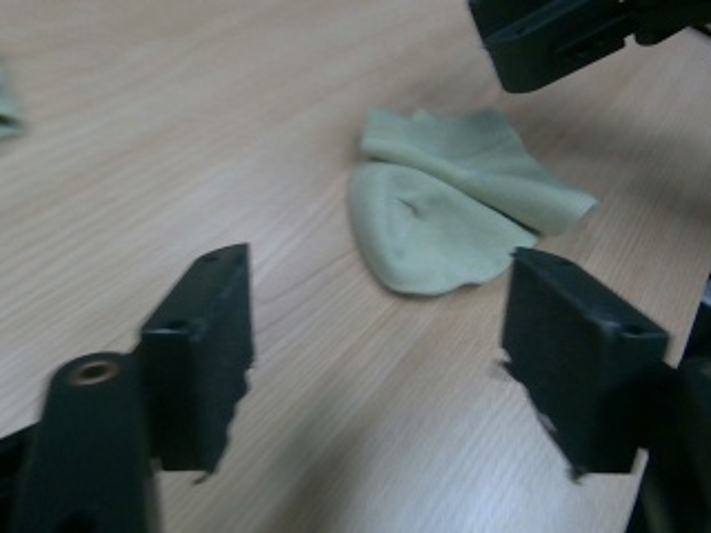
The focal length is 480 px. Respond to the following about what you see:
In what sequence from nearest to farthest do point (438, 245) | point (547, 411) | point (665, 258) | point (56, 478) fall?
point (56, 478) < point (547, 411) < point (438, 245) < point (665, 258)

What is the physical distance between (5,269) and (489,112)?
202 millimetres

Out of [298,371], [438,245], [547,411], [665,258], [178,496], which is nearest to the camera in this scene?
[547,411]

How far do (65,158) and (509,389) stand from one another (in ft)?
0.572

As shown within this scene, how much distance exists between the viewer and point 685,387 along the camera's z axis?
6.6cm

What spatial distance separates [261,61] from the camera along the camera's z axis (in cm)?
23.2

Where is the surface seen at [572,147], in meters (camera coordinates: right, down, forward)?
(0.112, -0.062, 0.253)

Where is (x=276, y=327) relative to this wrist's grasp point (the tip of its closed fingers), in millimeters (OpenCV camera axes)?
(-30, 12, 37)

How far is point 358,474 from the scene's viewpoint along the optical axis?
0.131 meters

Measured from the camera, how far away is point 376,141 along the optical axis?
0.676ft

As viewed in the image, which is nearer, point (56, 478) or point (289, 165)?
point (56, 478)

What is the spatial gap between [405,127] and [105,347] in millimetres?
153

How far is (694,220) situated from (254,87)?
22.1 cm

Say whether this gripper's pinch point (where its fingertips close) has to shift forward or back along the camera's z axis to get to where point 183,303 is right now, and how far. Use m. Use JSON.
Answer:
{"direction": "back", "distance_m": 0.038}

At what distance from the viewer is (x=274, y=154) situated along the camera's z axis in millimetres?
196

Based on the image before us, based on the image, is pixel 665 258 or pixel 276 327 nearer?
pixel 276 327

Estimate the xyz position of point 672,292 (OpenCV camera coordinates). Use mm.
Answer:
(132, 11, 206)

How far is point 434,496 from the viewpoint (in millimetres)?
133

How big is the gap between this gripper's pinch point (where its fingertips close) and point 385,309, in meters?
0.052

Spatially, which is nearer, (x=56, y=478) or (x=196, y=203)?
(x=56, y=478)

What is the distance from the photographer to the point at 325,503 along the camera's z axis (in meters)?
0.125

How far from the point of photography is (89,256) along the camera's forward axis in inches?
5.88

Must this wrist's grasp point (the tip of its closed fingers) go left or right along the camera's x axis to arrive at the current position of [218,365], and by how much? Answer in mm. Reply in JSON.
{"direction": "left", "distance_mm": 27}

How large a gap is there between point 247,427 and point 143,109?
0.137m

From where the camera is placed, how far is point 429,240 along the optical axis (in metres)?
0.188

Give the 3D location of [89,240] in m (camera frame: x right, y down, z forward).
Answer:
(-0.086, -0.008, 0.152)

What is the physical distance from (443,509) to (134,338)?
0.099 metres
